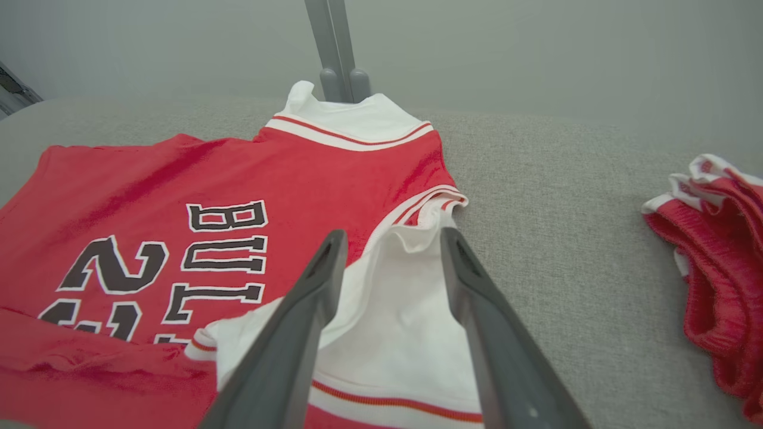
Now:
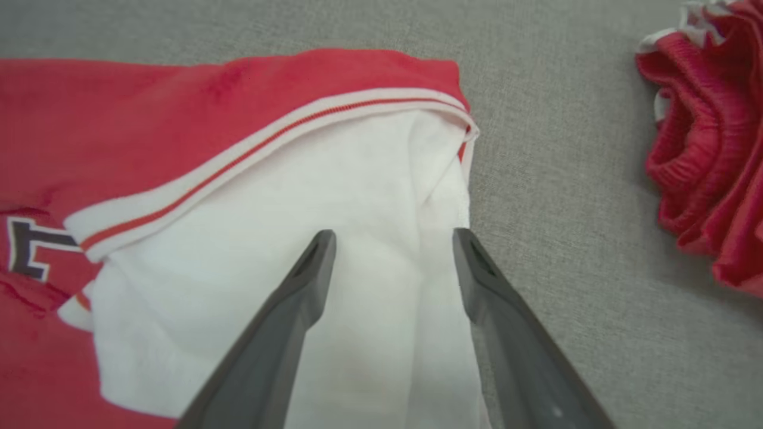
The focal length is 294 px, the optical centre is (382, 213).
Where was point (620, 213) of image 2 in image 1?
[675, 383]
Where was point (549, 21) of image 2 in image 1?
[555, 199]
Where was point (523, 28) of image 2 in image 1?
[534, 212]
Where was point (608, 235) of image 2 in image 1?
[670, 411]
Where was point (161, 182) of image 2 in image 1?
hidden
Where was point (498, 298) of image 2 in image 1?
on the gripper
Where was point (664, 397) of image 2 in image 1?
out of view
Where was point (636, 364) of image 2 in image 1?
out of view
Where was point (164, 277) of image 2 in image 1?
out of view
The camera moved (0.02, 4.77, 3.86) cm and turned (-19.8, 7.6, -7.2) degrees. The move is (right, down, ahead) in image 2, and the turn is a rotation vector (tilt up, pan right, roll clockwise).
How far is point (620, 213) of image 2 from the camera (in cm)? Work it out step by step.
In image 1: (675, 383)
Lens distortion: too large to triangulate
Depth by eye ≈ 14.5 cm
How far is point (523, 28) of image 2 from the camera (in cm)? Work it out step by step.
In image 1: (534, 212)
Lens distortion: small
Corrected for the turn = (534, 212) rotated by (19.8, -7.6, 7.2) degrees = (499, 127)
Shift in y = 127 - 28 = 99 px
Pixels from centre = 127 - 213 = -86 px
Depth = (focal length × move down - pixels from centre × move ahead) / shift = (294 × 4.77 - (-86) × 3.86) / 99 = (1402.38 - (-331.96)) / 99 = 1734.34 / 99 = 17.5 cm
